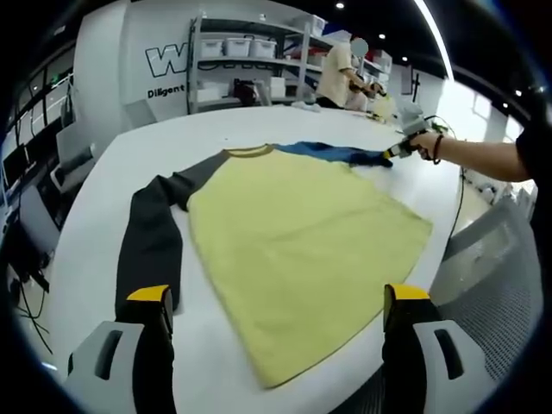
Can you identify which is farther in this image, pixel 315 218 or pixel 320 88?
pixel 320 88

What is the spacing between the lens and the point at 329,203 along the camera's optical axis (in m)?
0.291

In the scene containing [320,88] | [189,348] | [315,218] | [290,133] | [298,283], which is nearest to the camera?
[189,348]

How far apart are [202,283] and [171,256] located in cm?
5.5

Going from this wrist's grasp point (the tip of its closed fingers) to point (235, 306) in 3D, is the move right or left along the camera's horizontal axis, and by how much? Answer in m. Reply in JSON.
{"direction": "left", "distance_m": 0.040}

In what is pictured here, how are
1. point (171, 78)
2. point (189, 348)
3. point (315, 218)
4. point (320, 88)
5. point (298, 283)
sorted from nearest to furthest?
point (189, 348) < point (298, 283) < point (315, 218) < point (320, 88) < point (171, 78)

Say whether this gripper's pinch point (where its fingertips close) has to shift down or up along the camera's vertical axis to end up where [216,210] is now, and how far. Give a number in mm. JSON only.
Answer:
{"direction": "up", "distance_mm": 44}

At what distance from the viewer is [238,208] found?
26.2 centimetres

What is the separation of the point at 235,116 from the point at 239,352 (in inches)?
35.94

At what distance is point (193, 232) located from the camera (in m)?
0.219

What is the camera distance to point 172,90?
1.766 m

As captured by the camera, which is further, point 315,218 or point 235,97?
point 235,97

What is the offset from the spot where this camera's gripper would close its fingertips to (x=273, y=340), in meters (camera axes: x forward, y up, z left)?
(0.006, -0.068, 0.003)

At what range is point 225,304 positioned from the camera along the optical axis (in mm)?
155

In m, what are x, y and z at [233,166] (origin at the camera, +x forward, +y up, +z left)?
(0.364, 0.082, 0.097)

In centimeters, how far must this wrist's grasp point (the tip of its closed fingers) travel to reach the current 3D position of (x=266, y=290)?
5.8

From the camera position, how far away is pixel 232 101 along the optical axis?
1884 millimetres

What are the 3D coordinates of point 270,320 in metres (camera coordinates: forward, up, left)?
(0.146, -0.105, 0.009)

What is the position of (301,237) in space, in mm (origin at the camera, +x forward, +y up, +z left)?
(230, -39, -27)

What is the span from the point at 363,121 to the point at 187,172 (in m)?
1.255

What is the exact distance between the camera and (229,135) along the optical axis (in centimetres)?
53.9

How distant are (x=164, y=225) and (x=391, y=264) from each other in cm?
31.5

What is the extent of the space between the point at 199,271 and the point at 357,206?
0.852ft

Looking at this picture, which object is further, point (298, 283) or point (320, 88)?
point (320, 88)

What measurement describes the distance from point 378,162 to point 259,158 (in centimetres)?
35.3

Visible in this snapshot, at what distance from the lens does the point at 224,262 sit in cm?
19.1

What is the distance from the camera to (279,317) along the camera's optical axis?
0.486 ft
